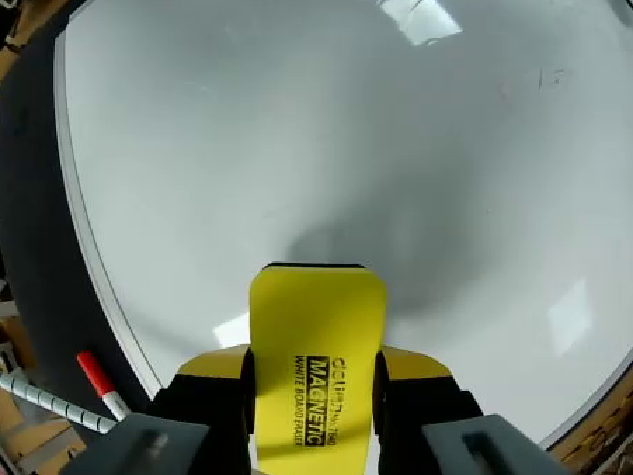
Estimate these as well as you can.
real distance point (470, 446) to point (209, 357): 0.080 meters
3D distance between point (475, 132) and point (392, 295): 0.105 meters
Distance (point (308, 447), point (310, 55)): 0.197 meters
point (308, 447) range from camera: 0.091 meters
point (209, 357) minus point (470, 446) depth: 0.041 meters
point (458, 127) camera depth: 0.148 meters
point (475, 132) depth: 0.147 meters
